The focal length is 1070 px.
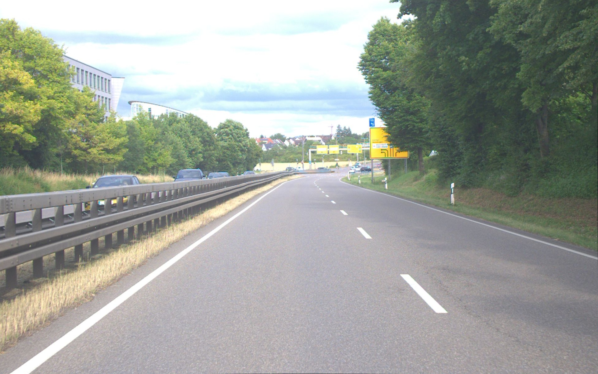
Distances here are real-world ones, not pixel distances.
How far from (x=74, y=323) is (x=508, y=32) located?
2955 cm

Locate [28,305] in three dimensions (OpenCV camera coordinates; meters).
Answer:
(-2.76, 1.25, 10.94)

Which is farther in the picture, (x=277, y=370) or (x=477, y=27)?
(x=477, y=27)

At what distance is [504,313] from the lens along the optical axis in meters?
11.3

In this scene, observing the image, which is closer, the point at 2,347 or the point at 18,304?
the point at 2,347

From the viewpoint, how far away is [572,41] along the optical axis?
2844 cm

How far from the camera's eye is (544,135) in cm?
4502

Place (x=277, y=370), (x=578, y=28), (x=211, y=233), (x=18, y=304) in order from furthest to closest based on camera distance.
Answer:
1. (x=578, y=28)
2. (x=211, y=233)
3. (x=18, y=304)
4. (x=277, y=370)

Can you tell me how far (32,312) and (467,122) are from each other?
48.2m

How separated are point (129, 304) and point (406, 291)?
3.51 m

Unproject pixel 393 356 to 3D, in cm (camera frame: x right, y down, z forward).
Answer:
(79, 141, 873)

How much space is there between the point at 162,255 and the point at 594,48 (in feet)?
48.5

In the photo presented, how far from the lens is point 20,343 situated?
9202mm

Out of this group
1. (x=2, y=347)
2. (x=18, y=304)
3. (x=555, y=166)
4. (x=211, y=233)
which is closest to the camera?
(x=2, y=347)

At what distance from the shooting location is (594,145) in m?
39.6

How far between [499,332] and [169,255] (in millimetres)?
9501

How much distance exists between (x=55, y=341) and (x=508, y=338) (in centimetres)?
404

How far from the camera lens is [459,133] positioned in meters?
68.1

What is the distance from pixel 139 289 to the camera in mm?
13344

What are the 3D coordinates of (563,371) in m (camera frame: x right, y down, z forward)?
(2.03, 1.42, 8.11)

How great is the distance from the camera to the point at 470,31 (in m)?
45.1

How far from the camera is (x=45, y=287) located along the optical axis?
13.1 metres
